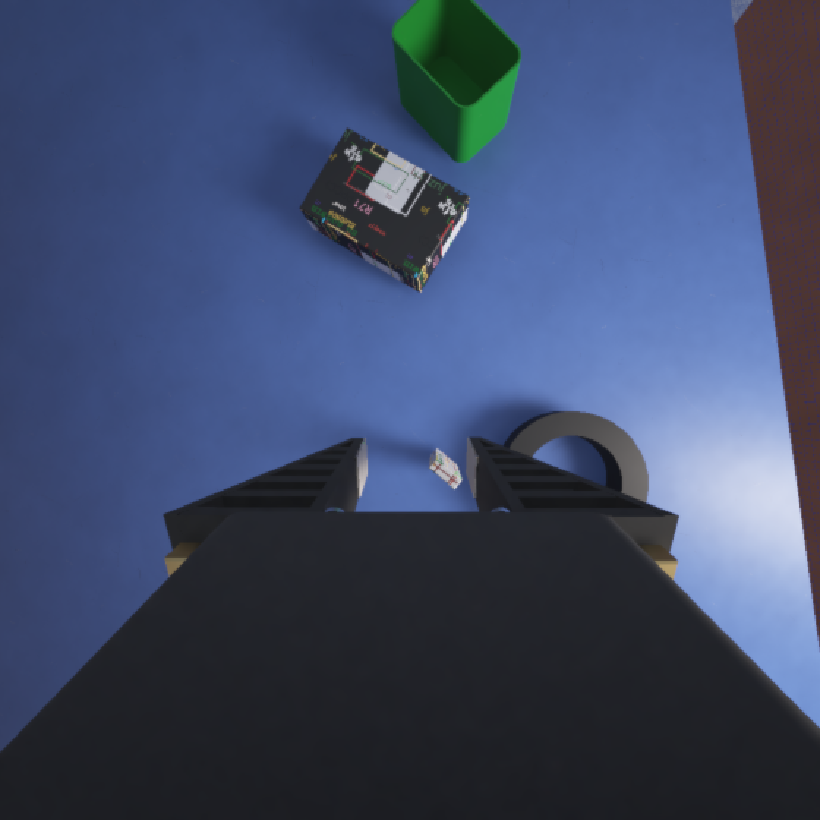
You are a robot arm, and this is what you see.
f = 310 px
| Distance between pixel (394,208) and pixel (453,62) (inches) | 6.4 |
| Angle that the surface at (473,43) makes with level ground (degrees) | 90 |
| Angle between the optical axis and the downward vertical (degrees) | 5 |
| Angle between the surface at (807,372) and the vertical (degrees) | 0 |
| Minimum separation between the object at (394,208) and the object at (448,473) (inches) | 5.7 |
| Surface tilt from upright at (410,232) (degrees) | 90 |
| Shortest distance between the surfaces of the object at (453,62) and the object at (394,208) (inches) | 1.6 |
